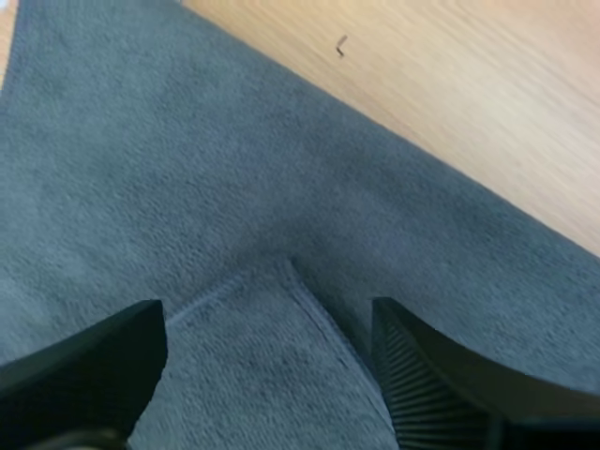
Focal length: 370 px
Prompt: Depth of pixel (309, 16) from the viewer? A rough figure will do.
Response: Maybe 15 centimeters.

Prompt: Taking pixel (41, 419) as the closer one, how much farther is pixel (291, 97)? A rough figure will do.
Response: Around 8 centimeters, I think.

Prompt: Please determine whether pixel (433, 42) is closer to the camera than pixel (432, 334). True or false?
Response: False.

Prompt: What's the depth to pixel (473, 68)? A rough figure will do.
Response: Its depth is about 14 centimeters.

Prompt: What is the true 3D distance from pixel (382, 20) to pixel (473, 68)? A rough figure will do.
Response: Approximately 4 centimeters.

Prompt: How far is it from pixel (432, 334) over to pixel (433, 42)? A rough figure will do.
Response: Around 12 centimeters, point to point.

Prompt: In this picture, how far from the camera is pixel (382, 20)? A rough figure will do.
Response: Looks like 15 centimeters.

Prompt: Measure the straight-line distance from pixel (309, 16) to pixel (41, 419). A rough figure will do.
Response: approx 16 centimeters

